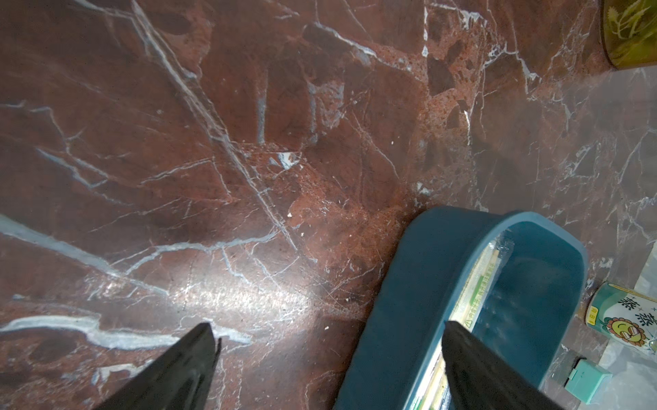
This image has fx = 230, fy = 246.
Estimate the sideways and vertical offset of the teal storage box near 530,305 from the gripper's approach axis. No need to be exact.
189 millimetres to the right / 87 millimetres down

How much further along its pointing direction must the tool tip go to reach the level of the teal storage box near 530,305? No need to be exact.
about 88 millimetres

